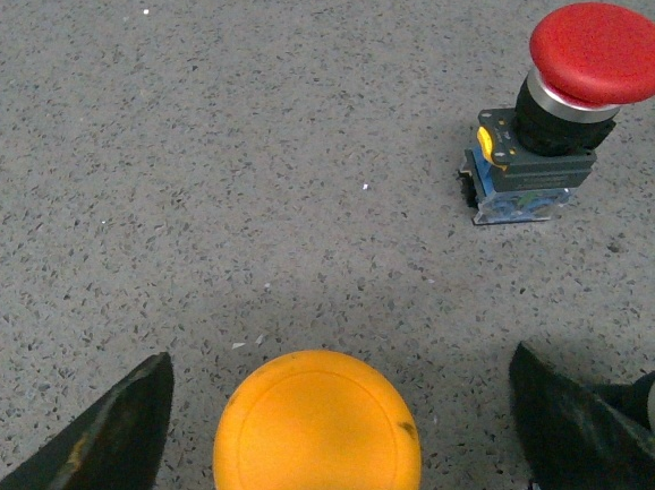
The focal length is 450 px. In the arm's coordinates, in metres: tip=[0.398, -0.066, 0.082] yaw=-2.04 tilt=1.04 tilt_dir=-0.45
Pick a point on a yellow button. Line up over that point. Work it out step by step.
Yellow button: pixel (317, 446)
Where the gripper would land: (331, 363)
Gap right in the image ≈ -0.003 m
Gap up in the image ≈ -0.020 m
Image right, in the arm's axes = (cos(yaw), sin(yaw)) = (cos(-2.04), sin(-2.04)) = (-0.452, -0.892)
Image up, in the arm's axes = (-sin(yaw), cos(yaw)) = (0.892, -0.452)
Move = gap right · image right + gap up · image up = -0.003 · (-0.452, -0.892) + (-0.020) · (0.892, -0.452) = (-0.016, 0.012) m
Target = tip + move = (0.398, -0.066) + (-0.016, 0.012) = (0.382, -0.054) m
Length of the move = √((-0.016)² + 0.012²) = 0.02000 m
Lined up already (within 0.02 m)? 0.02000 ≥ 0.02, so no
